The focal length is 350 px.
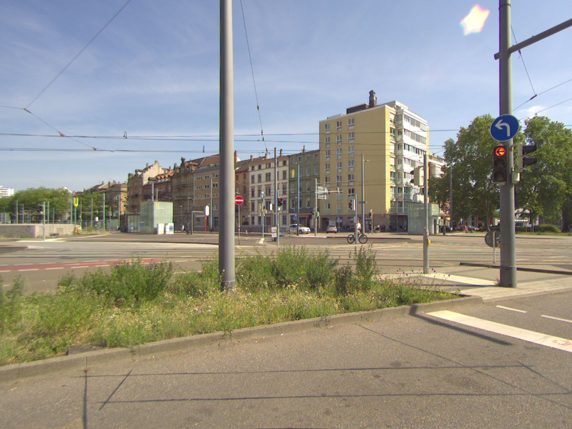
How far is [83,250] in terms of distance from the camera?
1771cm

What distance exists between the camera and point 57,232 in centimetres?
3980

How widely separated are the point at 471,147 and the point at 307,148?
32154 millimetres

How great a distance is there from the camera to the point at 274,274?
25.1 feet

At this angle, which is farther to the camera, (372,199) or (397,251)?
(372,199)

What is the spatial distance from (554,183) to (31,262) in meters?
67.4

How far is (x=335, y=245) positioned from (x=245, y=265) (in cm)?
1388

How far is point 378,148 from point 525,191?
25703mm

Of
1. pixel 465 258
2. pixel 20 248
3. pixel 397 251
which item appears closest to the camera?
pixel 465 258

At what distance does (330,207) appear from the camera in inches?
2892

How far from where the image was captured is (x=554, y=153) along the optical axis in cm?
5602

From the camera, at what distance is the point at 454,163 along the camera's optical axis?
6974 centimetres

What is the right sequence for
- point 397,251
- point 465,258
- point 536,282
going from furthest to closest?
point 397,251 > point 465,258 > point 536,282

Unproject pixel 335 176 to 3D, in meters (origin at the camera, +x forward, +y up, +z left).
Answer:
(72.88, 7.68, -10.28)

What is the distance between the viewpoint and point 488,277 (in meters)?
8.85

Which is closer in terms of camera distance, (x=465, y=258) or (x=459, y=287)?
(x=459, y=287)

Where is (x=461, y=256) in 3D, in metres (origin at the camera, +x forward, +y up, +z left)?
(14.52, -1.67, -7.34)

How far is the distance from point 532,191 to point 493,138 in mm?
63950

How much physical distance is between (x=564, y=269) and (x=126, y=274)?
11.7 metres

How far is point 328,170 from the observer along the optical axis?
242 feet

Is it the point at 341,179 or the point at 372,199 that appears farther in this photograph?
the point at 341,179

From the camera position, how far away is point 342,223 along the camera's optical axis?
70234mm

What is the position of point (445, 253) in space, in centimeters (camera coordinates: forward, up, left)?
(1596, -171, -733)
